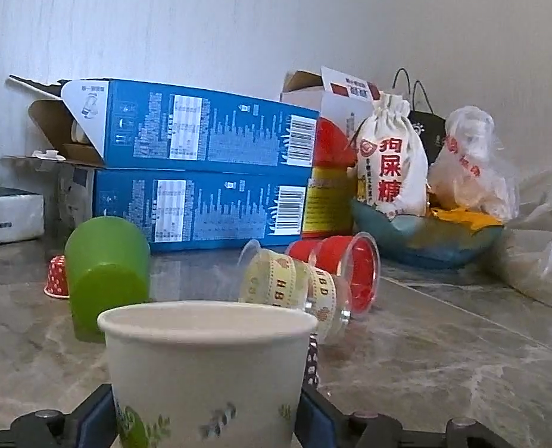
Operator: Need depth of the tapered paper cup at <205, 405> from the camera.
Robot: 10.1 cm
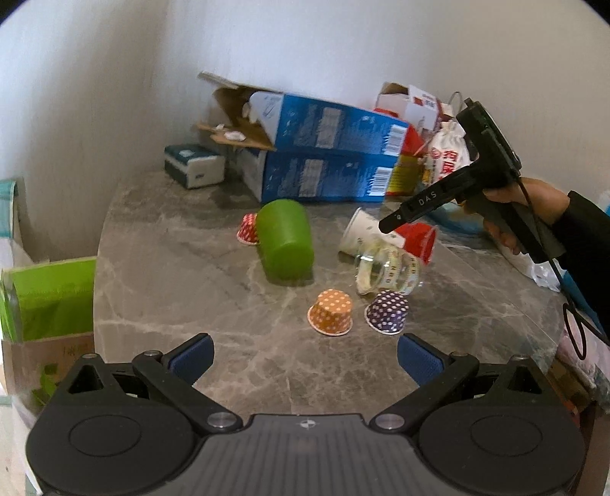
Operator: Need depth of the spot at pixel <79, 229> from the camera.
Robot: 54.4 cm
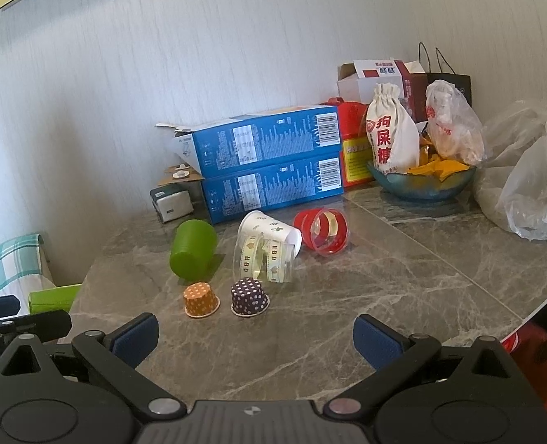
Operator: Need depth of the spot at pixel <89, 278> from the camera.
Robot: 52.6 cm
